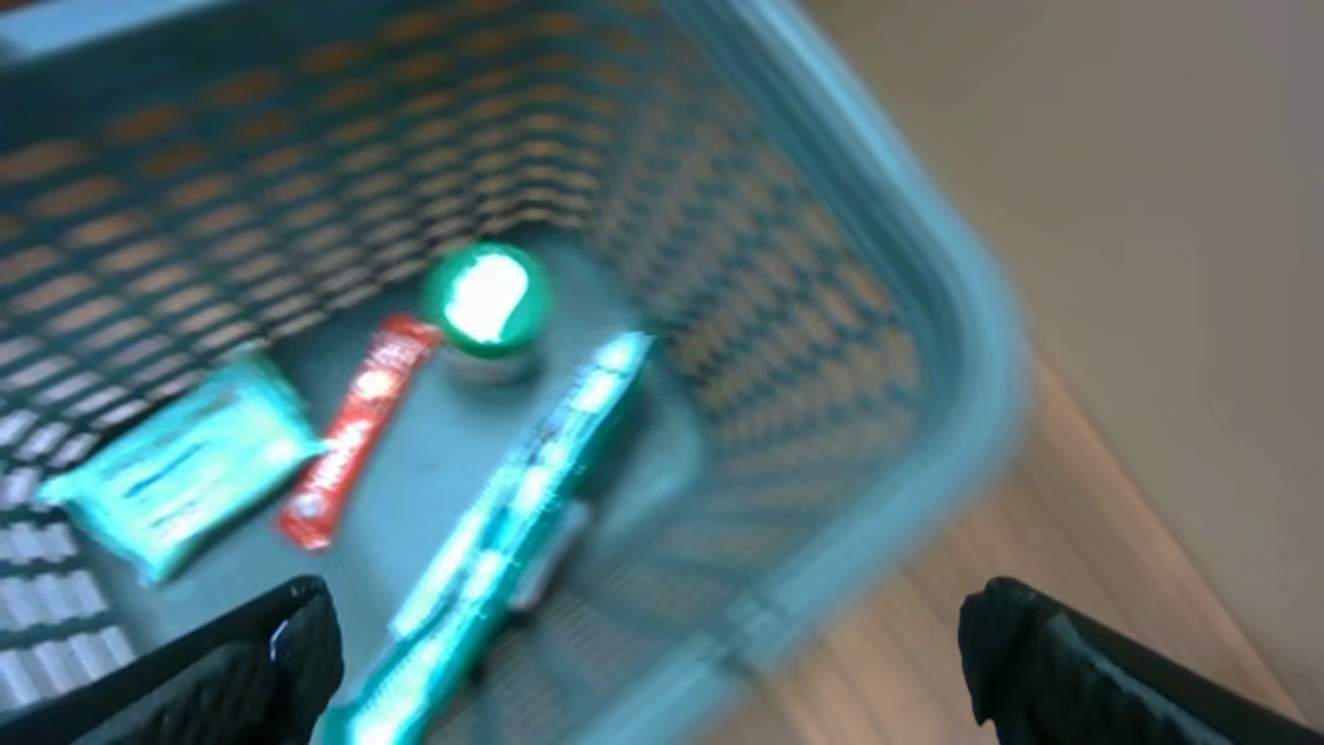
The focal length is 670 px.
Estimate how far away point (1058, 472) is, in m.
0.588
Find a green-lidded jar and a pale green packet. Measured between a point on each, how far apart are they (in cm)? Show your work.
Green-lidded jar: at (489, 286), depth: about 38.2 cm
Pale green packet: at (191, 468), depth: about 37.1 cm
Gap in the image plane: about 19.4 cm
Depth gap = 38.2 - 37.1 = 1.1 cm
Straight-line distance = sqrt(gap in the image plane^2 + depth gap^2) = sqrt(19.4^2 + 1.1^2) = 19.4 cm
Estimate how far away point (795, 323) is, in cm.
34.2
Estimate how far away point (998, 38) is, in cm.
51.6
